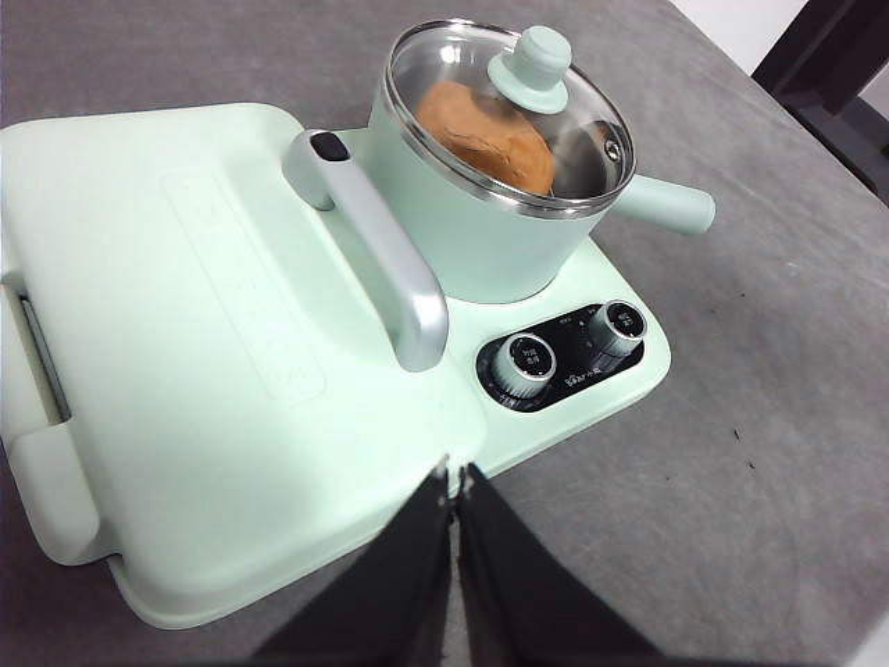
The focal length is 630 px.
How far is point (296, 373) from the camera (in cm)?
28.5
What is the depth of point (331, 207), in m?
0.342
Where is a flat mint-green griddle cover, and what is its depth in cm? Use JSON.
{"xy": [182, 320], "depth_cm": 28.5}
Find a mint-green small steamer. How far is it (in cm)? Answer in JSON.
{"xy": [472, 229], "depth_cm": 34.1}
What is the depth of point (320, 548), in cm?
26.0
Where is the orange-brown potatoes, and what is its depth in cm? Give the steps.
Position in the image: (486, 139)
Edges: (422, 100), (554, 171)
Span in the image = √((554 - 422)² + (171 - 100)²) = 150 px
Actual span ≈ 8.9 cm
Distance from the camera = focal length · actual span / span in the image = 630 · 8.9 / 150 = 37.4 cm
